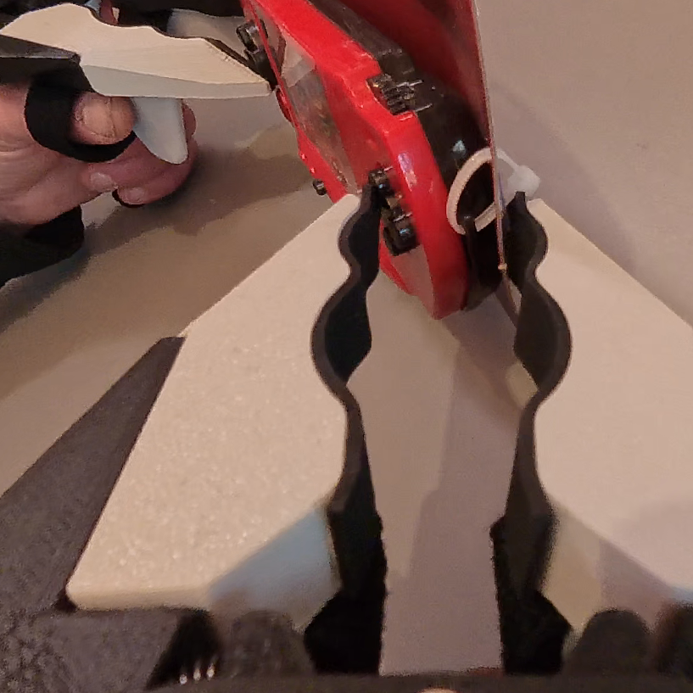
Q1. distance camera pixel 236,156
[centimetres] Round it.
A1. 35 centimetres

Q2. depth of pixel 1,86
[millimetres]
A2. 287 millimetres

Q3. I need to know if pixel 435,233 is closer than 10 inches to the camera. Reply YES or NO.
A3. YES

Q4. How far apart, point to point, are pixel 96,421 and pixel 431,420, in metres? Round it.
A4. 0.13 metres

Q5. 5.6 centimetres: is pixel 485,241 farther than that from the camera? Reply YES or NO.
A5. YES

